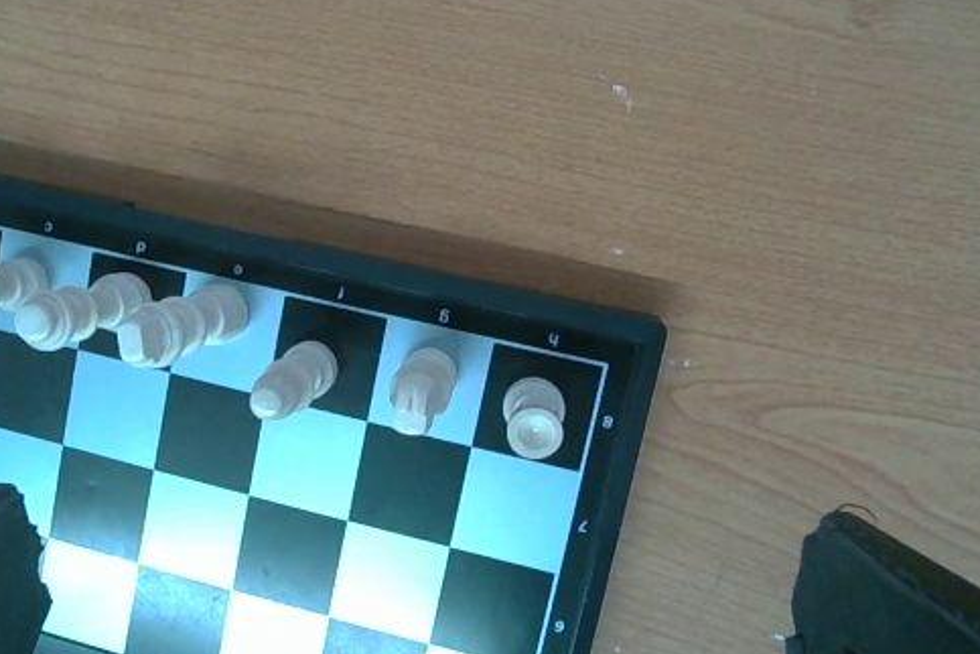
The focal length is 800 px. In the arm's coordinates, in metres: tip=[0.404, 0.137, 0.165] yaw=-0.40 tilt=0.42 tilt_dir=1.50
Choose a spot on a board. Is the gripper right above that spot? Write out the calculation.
Board: at (317, 579)
Where the gripper would land: (493, 355)
Error right in the picture ≈ -0.052 m
Error up in the picture ≈ -0.071 m
Picture right, in the arm's axes = (cos(yaw), sin(yaw)) = (cos(-0.40), sin(-0.40)) = (0.921, -0.389)
Picture up, in the arm's axes = (-sin(yaw), cos(yaw)) = (0.389, 0.921)
Move = error right × picture right + error up × picture up = -0.052 × (0.921, -0.389) + (-0.071) × (0.389, 0.921) = (-0.076, -0.045) m
Goal = tip + move = (0.404, 0.137) + (-0.076, -0.045) = (0.328, 0.092) m
Distance to move = √((-0.076)² + (-0.045)²) = 0.088 m
Lined up (within 0.02 m)? 0.088 ≥ 0.02, so no
